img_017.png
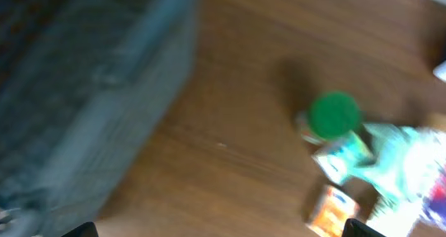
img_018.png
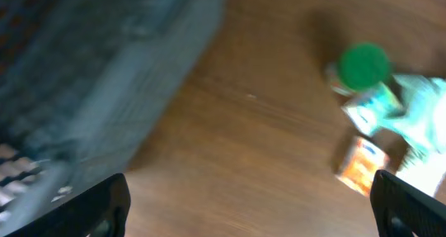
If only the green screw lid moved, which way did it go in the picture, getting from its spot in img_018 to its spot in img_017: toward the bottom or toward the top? toward the bottom
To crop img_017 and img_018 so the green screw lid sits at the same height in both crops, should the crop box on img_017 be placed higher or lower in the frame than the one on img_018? lower
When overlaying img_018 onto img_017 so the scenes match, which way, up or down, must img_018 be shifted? down
